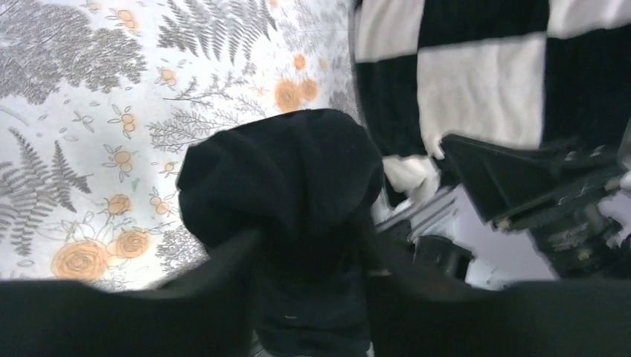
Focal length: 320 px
Does the cloth at (498, 71) appear on the left or right relative to the tool tip? right
What's the forward offset of the cloth at (498, 71) from the fingertips along the tool axis, in cm? Number only. 27.5
